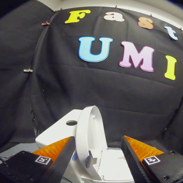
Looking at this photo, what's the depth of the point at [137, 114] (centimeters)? roughly 89.1 centimeters
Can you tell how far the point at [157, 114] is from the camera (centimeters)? roughly 86.3 centimeters
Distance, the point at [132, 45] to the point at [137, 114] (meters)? roughly 0.827 meters
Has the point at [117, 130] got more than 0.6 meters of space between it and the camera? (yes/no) yes
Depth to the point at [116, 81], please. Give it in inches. roughly 34.5 inches
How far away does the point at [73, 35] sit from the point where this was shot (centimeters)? roughly 87.3 centimeters
